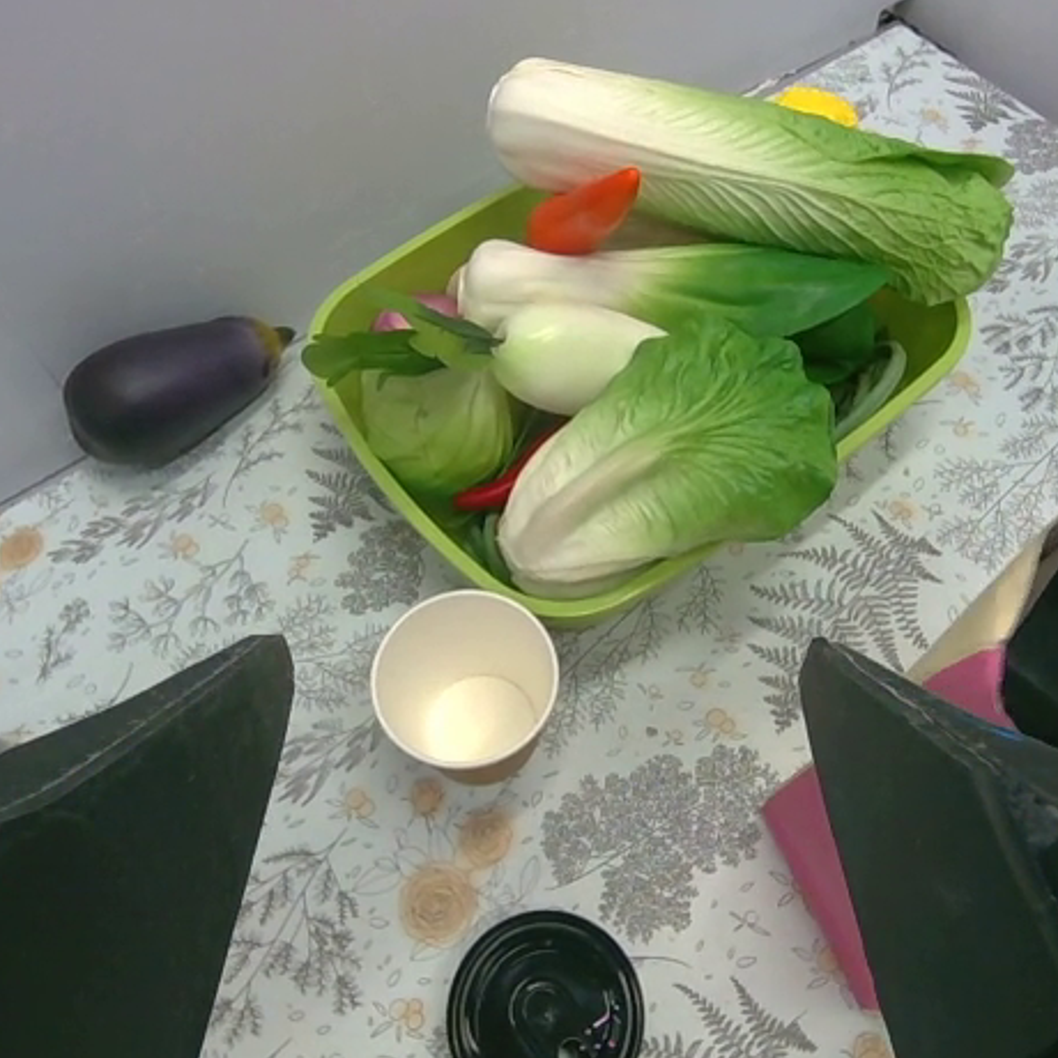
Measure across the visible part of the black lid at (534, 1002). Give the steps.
Real span ≈ 8.9 cm
Edge pixels: (449, 1002), (642, 1002)
Span in pixels = 642 - 449 = 193 px
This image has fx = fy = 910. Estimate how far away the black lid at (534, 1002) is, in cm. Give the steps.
Depth = focal length · real span / span in pixels = 910 · 8.9 / 193 = 42.0 cm
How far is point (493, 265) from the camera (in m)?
0.510
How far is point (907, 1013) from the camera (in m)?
0.107
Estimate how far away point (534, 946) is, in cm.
42.7
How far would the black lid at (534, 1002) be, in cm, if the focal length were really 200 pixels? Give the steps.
Depth = focal length · real span / span in pixels = 200 · 8.9 / 193 = 9.2 cm
